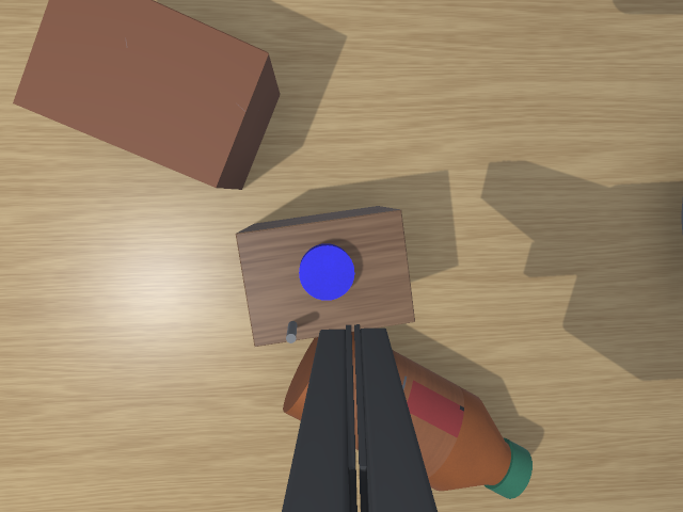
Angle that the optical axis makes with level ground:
82°
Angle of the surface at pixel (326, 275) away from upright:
90°
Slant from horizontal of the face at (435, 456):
6°
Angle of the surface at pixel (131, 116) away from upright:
90°
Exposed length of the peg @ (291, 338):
2 cm
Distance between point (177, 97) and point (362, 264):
10 cm
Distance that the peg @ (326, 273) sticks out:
1 cm
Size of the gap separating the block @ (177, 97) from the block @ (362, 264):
2 cm
